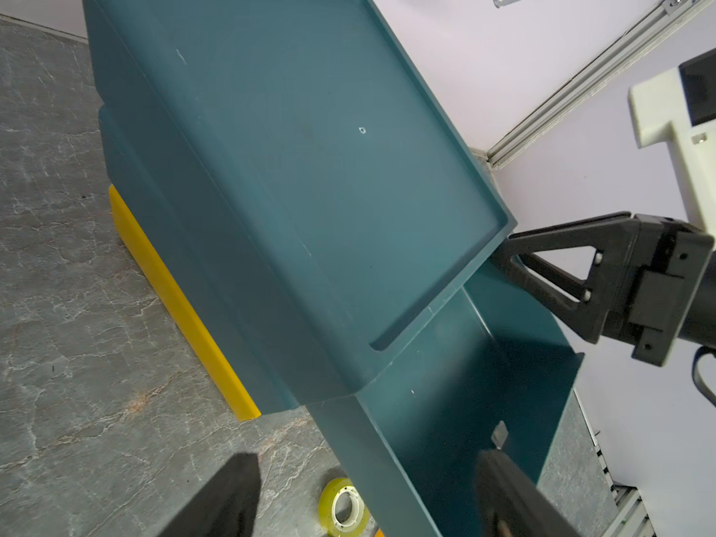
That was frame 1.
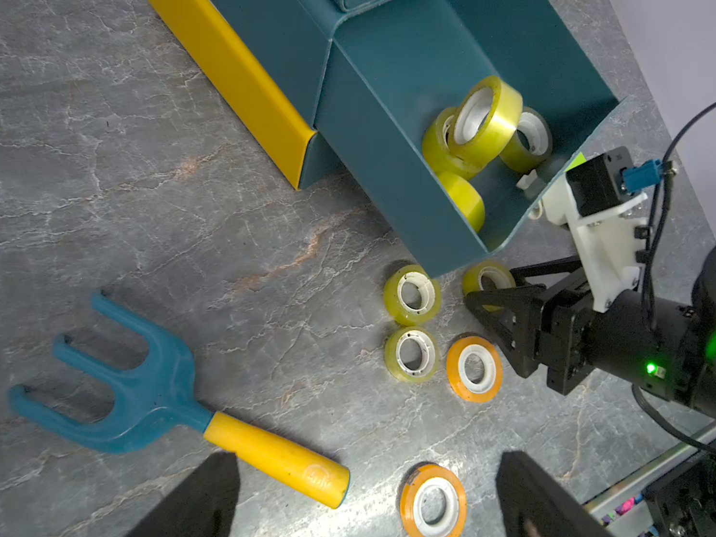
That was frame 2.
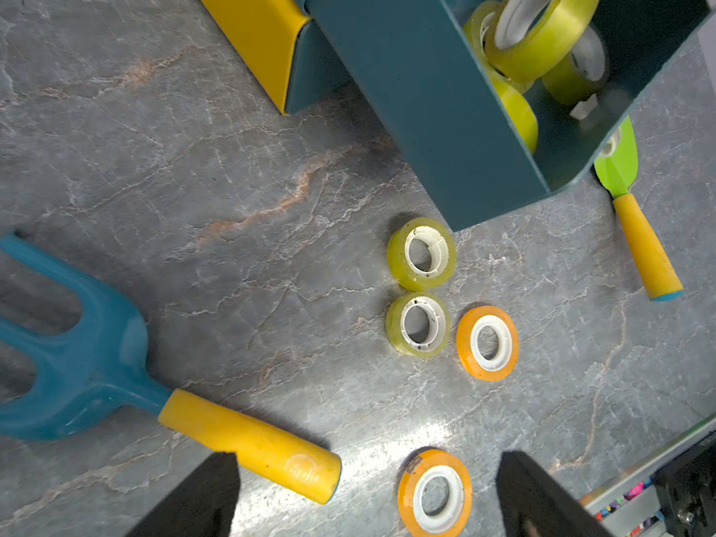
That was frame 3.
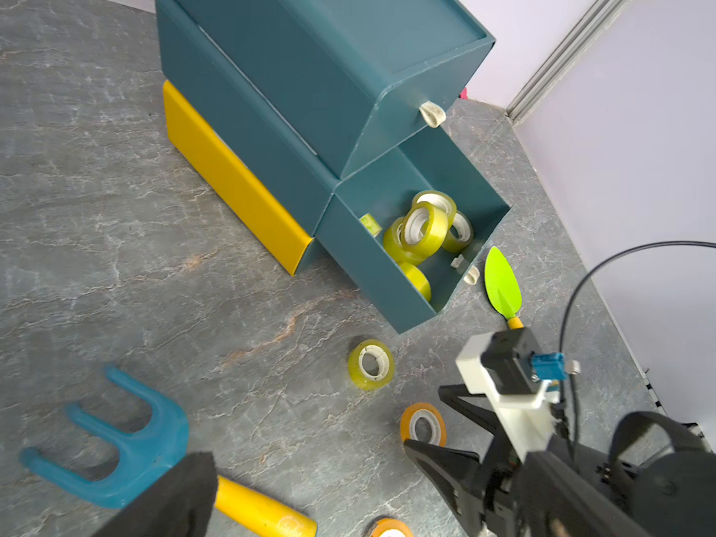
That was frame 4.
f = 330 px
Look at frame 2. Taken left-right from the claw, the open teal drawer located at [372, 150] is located 0.6 centimeters right.
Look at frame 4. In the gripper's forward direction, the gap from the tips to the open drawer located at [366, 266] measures 19.3 centimeters.
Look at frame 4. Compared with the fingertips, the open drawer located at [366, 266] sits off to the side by 0.4 centimeters right.
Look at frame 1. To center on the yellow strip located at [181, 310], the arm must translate left.
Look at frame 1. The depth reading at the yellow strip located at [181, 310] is 25.9 centimeters.
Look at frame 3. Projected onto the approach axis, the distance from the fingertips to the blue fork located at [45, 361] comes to 5.6 centimeters.
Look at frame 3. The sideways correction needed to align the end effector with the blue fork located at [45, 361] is 14.6 centimeters left.
